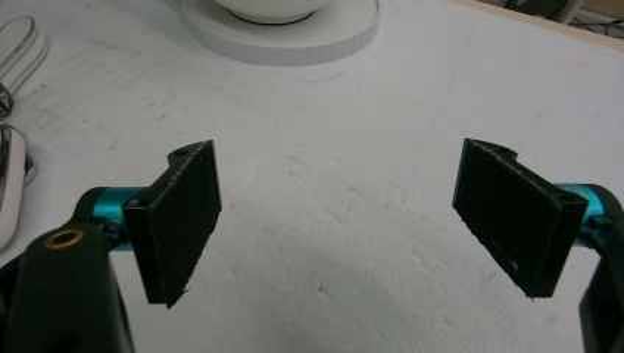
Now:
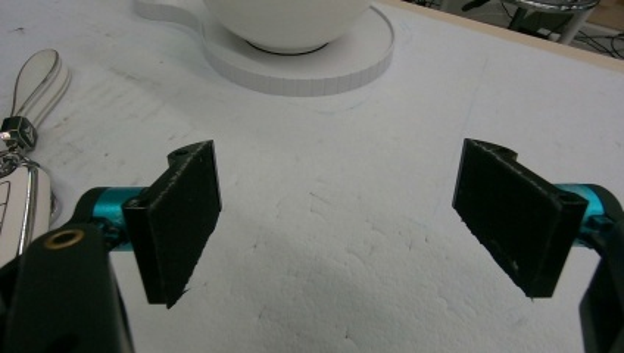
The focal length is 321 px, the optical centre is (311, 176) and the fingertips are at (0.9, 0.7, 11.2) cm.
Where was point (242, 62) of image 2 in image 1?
[224, 32]
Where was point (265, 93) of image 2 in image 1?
[247, 62]
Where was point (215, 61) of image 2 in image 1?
[197, 31]
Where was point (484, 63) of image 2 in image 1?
[470, 36]
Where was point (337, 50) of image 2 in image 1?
[321, 20]
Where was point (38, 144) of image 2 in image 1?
[13, 110]
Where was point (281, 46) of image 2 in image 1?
[265, 15]
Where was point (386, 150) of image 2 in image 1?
[367, 117]
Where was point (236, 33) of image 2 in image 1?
[218, 2]
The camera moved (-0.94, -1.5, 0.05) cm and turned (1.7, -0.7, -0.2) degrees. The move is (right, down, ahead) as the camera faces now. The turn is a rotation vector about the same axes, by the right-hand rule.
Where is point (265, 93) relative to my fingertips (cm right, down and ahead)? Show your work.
Match in image 1: (247, 62)
Lens distortion: small
With the camera's turn undone = (247, 62) rotated by (-1.7, 0.7, 0.2) degrees = (252, 73)
Parallax in y = 73 − 93 = -20 px
Pixels from centre = 73 − 176 = -103 px
Depth = (focal length × move down − pixels from centre × move ahead) / parallax = (321 × (-1.5) − (-103) × 0.05) / (-20) = (-481.5 − (-5.15)) / (-20) = -476.35 / (-20) = 23.8 cm
Right of the camera = (x − centre x) × depth / focal length = (265 − 311) × 23.8 / 321 = -3.4 cm
Down from the camera = (y − centre y) × depth / focal length = (93 − 176) × 23.8 / 321 = -6.2 cm
Offset = (right, down, depth) − fingertips = (-3.4, -6.2, 23.8) − (0.9, 0.7, 11.2) = (-4.3, -6.9, 12.6) cm
Between the fingers? no
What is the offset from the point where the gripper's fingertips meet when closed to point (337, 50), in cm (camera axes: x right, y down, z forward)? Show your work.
Match in image 1: (321, 20)
Lens distortion: small, but the parallax is too slight for a reliable depth
Depth ≈ 25.4 cm
Right of the camera = (x − centre x) × depth / focal length = (337 − 311) × 25.4 / 321 = 2.1 cm
Down from the camera = (y − centre y) × depth / focal length = (50 − 176) × 25.4 / 321 = -10.0 cm
Offset = (right, down, depth) − fingertips = (2.1, -10.0, 25.4) − (0.9, 0.7, 11.2) = (1.2, -10.7, 14.2) cm
Between the fingers? no
